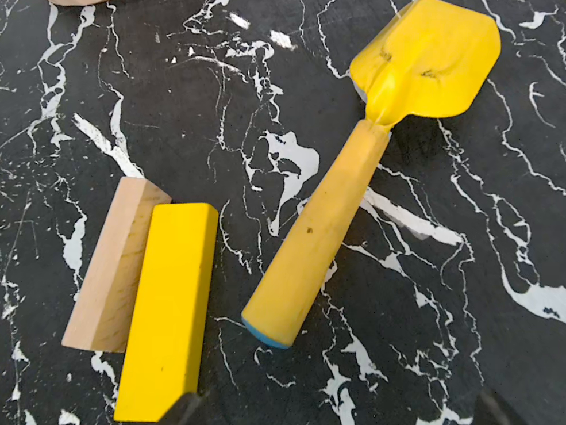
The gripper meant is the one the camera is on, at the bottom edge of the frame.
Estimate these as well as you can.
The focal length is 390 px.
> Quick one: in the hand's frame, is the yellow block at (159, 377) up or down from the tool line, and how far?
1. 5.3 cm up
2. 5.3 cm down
2
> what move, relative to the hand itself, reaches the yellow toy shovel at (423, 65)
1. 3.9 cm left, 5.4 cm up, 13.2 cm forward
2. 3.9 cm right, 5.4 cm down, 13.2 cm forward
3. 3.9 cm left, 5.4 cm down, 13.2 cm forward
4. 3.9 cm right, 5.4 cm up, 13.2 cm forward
4
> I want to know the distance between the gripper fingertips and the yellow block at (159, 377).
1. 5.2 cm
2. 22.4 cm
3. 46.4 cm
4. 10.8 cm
4
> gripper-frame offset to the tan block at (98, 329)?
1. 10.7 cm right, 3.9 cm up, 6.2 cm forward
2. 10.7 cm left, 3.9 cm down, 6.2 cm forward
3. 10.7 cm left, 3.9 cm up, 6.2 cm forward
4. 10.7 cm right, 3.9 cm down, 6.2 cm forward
2
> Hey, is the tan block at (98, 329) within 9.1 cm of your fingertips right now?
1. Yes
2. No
2
